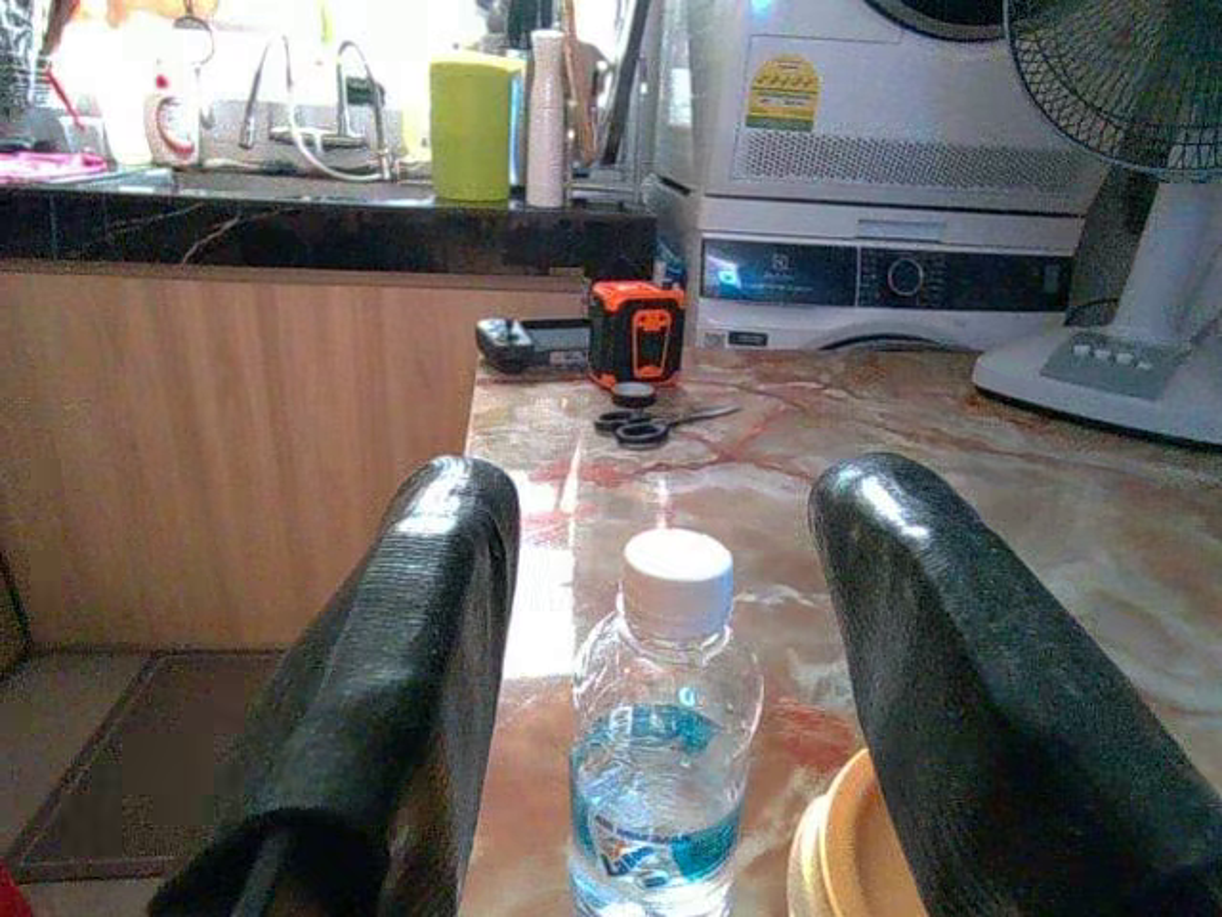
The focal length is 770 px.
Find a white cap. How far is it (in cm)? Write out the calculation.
Pixel: (676, 583)
Endpoints: (623, 584), (732, 584)
Span in the image = 732 - 623 = 109 px
Physical span: about 2.9 cm
Distance = focal length * physical span / span in the image = 770 * 2.9 / 109 = 20.5 cm
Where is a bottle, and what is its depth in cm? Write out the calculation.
Pixel: (669, 692)
Endpoints: (577, 720), (755, 729)
Span in the image = sqrt((755 - 577)^2 + (729 - 720)^2) = 178 px
Physical span: about 5.1 cm
Distance = focal length * physical span / span in the image = 770 * 5.1 / 178 = 22.1 cm
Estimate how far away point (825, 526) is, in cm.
10.4
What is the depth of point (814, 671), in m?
0.375
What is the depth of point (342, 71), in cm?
131.6
